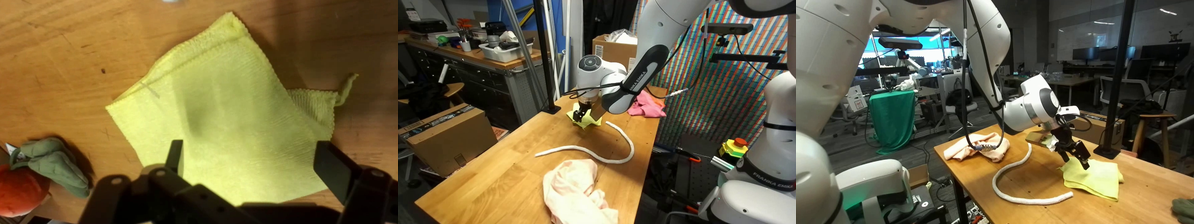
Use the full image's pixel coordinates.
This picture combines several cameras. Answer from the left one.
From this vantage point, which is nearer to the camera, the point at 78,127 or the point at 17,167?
the point at 78,127

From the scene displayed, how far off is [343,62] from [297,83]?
0.097 feet

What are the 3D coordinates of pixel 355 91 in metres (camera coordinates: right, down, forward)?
(0.100, -0.013, 0.156)

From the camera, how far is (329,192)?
0.716ft

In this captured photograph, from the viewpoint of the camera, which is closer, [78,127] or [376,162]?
[376,162]

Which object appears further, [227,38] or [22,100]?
[22,100]

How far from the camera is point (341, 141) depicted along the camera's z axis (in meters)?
0.18

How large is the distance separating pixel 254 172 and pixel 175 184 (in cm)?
11.7

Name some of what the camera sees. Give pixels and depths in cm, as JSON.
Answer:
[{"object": "yellow towel", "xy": [223, 92], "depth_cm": 17.3}, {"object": "radish", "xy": [17, 192], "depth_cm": 33.6}]

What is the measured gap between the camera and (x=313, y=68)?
0.511ft

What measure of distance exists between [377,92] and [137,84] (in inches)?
6.70

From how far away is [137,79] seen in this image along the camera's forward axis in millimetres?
211

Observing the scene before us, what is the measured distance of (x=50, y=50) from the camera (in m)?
0.23

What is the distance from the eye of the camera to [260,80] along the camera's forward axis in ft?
0.53

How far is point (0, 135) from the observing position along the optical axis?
0.37 metres

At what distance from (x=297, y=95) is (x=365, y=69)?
41 mm

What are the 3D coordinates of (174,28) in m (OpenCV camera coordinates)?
(-0.017, -0.058, 0.172)

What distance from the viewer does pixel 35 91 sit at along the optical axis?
10.64 inches
